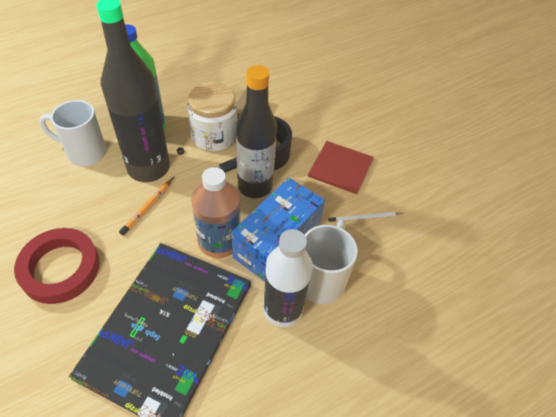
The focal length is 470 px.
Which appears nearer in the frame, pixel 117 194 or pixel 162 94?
pixel 117 194

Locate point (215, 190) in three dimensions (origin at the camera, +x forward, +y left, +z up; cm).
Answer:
(61.0, 8.1, 2.3)

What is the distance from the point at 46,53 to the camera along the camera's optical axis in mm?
990

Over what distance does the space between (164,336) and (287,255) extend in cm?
22.1

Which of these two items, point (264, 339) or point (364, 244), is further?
point (364, 244)

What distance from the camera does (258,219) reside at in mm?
670

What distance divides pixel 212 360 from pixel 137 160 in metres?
0.34

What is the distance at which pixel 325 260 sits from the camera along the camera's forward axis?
71.5cm

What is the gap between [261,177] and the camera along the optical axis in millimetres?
744

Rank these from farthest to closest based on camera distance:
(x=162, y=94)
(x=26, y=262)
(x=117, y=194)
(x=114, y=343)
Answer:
1. (x=162, y=94)
2. (x=117, y=194)
3. (x=26, y=262)
4. (x=114, y=343)

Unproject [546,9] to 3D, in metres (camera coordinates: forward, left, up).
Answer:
(1.173, -0.640, 0.475)

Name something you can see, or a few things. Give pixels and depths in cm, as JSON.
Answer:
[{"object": "bottle", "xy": [287, 280], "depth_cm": 55.0}, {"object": "pencil", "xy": [145, 208], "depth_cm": 74.8}]

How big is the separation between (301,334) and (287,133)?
0.34 meters

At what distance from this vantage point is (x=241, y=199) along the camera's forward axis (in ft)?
2.56

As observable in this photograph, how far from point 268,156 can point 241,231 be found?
13.0 centimetres

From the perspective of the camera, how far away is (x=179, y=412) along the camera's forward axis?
0.56 metres

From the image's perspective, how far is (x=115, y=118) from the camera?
682 mm

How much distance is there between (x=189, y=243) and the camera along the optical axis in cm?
72.4
